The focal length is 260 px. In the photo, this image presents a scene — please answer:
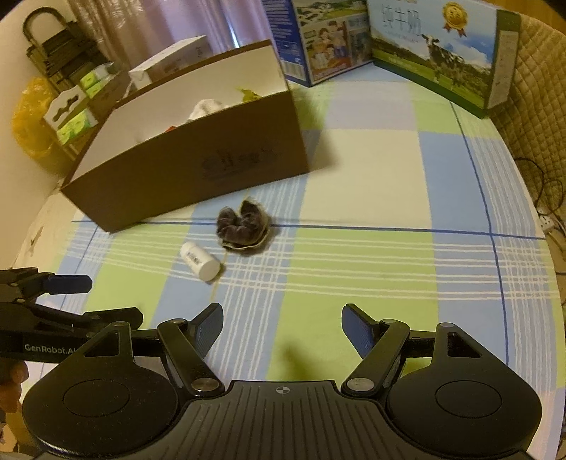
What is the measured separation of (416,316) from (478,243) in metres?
0.108

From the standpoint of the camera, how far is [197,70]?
1.249ft

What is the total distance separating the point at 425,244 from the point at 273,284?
0.159 metres

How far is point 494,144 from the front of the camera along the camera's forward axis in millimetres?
277

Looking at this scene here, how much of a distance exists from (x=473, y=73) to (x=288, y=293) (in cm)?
42.3

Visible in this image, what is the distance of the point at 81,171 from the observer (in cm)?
31.8

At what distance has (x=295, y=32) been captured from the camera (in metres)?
0.343

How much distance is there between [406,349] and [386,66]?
21.96 inches

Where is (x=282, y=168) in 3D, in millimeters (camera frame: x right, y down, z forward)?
(-1, -92, 313)

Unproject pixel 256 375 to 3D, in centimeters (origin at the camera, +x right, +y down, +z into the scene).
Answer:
(-2.3, 11.6, 21.3)

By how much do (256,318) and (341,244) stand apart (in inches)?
4.37

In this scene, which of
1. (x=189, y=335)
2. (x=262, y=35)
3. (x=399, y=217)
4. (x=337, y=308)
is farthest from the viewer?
(x=262, y=35)

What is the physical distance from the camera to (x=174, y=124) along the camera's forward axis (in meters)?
0.470

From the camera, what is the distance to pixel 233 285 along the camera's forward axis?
0.268 metres

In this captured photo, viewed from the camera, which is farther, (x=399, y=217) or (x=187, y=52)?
(x=187, y=52)

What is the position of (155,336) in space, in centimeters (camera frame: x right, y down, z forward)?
(-4.6, 3.3, 8.3)

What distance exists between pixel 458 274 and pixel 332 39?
1.483 feet

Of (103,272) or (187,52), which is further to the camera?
(187,52)

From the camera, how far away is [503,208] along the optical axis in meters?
0.231

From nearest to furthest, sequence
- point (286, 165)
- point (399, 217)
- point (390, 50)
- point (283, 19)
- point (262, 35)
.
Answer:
point (399, 217)
point (286, 165)
point (283, 19)
point (390, 50)
point (262, 35)

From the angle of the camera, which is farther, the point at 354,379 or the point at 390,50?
the point at 390,50

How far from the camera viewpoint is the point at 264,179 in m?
0.325

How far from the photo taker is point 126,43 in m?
1.115
